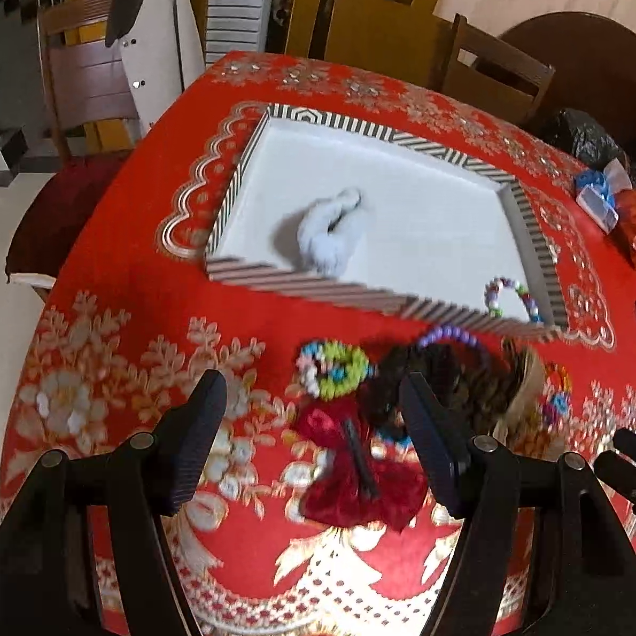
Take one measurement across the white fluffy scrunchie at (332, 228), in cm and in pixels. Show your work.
Physical size ≈ 4.2 cm
Edge pixels: (305, 215), (358, 242)
Size in the image = √((358 - 305)² + (242 - 215)²) = 59 px
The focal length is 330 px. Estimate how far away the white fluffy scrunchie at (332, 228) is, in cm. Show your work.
Depth = focal length × physical size / size in the image = 330 × 4.2 / 59 = 23.5 cm
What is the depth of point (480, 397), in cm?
19.6
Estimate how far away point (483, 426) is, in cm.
19.0
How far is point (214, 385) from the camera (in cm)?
10.1
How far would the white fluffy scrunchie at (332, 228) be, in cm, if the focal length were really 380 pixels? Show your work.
Depth = focal length × physical size / size in the image = 380 × 4.2 / 59 = 27.1 cm
